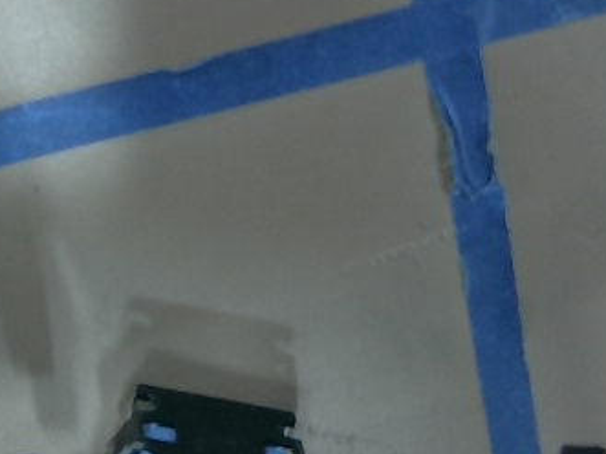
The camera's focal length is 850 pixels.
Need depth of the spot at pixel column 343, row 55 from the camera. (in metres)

~0.15m

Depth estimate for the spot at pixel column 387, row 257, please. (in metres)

~0.16m

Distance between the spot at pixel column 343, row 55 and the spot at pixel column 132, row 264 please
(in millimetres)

~54mm

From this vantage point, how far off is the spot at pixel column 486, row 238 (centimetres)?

~16cm

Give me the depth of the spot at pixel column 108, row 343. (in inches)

~6in

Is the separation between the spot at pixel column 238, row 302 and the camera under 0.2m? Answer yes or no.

Yes

